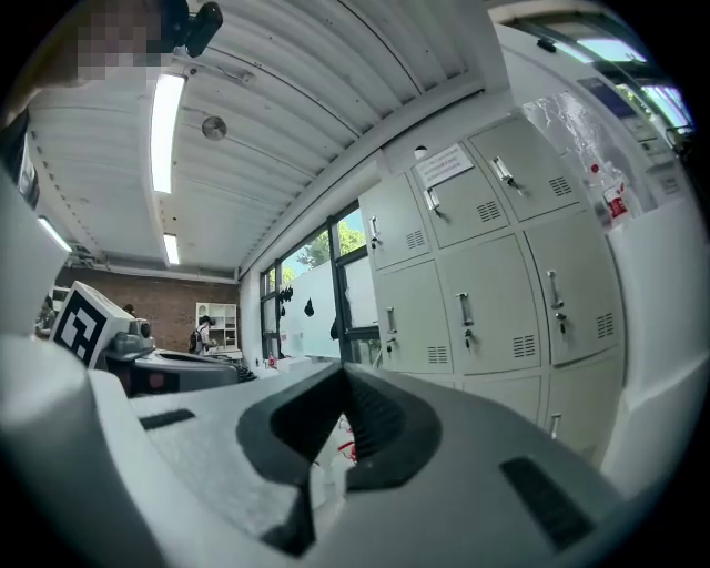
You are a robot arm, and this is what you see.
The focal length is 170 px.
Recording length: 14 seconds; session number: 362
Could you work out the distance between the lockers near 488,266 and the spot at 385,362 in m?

The segment joining the lockers near 488,266 and the spot at 385,362 has a length of 0.54 meters.

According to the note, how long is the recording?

The recording is 14 seconds long.

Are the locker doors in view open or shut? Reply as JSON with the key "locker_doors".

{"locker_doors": "shut"}

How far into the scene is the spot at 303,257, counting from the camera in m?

The distance between the lens and the spot at 303,257 is 2.68 meters.

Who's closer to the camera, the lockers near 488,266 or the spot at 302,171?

Looking at the lockers near 488,266 and the spot at 302,171, what sits nearer the lens is the lockers near 488,266.

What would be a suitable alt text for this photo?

Wide-angle gripper camera view of a bright room with metal lockers, windows and strip lights.

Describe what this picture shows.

A fisheye view past a pale gripper with dark jaw pads shows a white-ceilinged room with light-coloured metal lockers on the right, windows in the middle and a brick wall at the far end.

